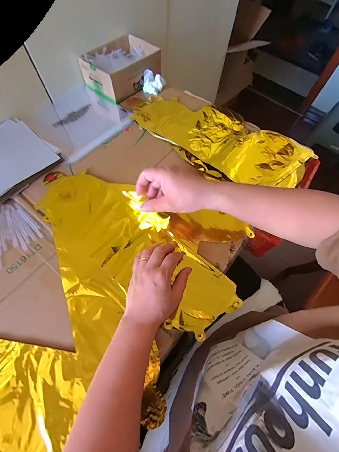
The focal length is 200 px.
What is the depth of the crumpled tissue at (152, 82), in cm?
56.1
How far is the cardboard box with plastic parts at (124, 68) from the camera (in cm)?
55.8
